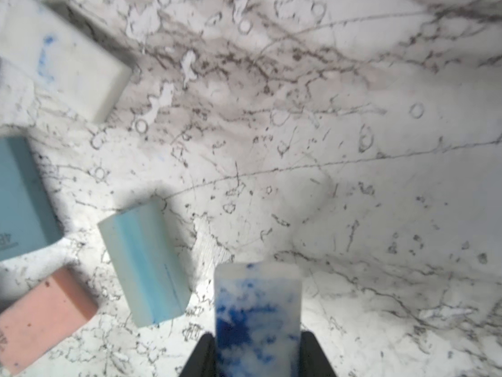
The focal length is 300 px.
With one ping from a sonar on the camera, would it pick up the echo off the blue-stained white eraser at column 259, row 290 after the one off the pale blue eraser at column 145, row 260?
A: yes
B: no
=> B
Moving the pale blue eraser at column 145, row 260 away from the photo's centre by pulling: which side is the puller on, right or left?
A: left
B: right
=> A
To make space for a caption beside the blue-stained white eraser at column 259, row 290, away from the pale blue eraser at column 145, row 260, should the image be padded on the left or right edge?
A: right
B: left
=> A
